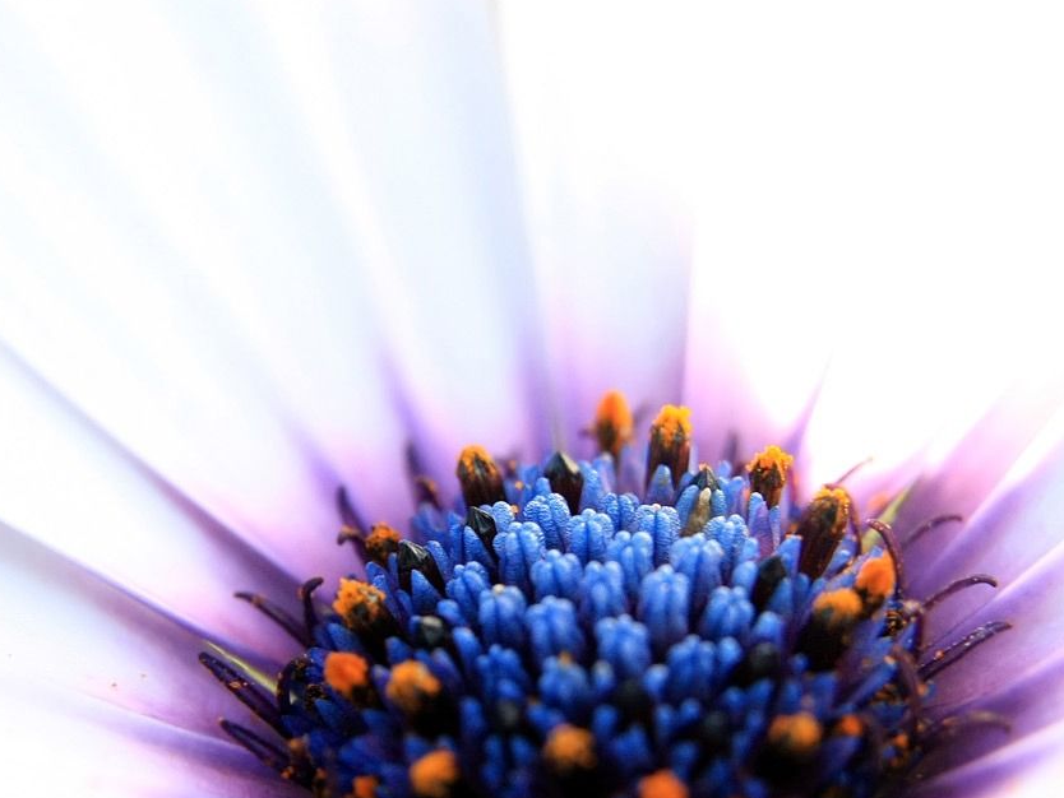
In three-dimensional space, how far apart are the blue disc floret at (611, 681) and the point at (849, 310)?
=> 10 millimetres
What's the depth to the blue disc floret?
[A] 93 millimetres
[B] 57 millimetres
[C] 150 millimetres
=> B
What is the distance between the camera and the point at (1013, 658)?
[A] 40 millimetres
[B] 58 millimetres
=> B
